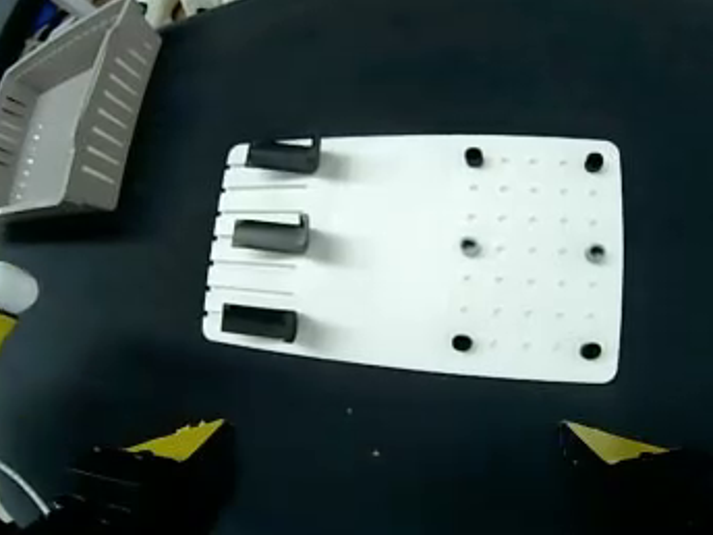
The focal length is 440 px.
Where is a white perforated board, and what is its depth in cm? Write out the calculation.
Pixel: (384, 287)
Opposite edges: (409, 368), (424, 136)
Size in the image = √((424 - 409)² + (368 - 136)²) = 232 px
Physical size ≈ 15.8 cm
Depth = focal length · physical size / size in the image = 440 · 15.8 / 232 = 30.0 cm
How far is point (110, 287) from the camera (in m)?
0.366
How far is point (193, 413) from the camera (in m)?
0.322
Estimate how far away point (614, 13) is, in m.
0.282
